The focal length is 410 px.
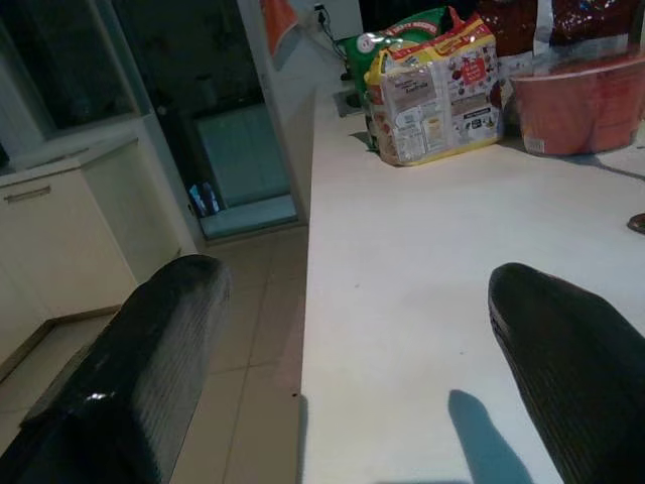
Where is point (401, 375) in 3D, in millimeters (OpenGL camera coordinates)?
(37, -66, -202)

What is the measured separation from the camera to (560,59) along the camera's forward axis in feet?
1.490

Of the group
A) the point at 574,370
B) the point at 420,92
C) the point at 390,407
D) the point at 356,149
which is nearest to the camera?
the point at 574,370

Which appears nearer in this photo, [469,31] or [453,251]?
[453,251]

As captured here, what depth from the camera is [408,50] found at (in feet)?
1.584

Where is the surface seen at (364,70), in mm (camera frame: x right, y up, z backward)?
(51, 227, -541)

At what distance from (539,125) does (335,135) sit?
1.349ft

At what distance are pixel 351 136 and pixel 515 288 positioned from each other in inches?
25.96

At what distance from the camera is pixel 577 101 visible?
14.68 inches

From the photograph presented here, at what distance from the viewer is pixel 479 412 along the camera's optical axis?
0.172 m

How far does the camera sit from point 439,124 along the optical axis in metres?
0.478

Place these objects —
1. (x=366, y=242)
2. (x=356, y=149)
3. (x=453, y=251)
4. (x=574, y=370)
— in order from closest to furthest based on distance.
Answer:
(x=574, y=370)
(x=453, y=251)
(x=366, y=242)
(x=356, y=149)

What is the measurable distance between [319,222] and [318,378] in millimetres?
214

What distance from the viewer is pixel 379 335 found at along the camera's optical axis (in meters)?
0.234

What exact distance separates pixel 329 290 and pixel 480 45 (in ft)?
1.122

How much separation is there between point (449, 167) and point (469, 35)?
15.1 centimetres

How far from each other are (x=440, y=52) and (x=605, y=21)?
16.7 cm

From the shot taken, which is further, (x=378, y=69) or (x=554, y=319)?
(x=378, y=69)

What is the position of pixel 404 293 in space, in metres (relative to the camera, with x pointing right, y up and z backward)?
(0.051, -0.033, -0.264)

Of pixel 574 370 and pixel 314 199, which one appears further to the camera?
pixel 314 199

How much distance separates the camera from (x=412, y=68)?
0.456 metres

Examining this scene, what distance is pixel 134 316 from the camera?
0.070 meters

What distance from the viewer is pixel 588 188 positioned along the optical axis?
336mm
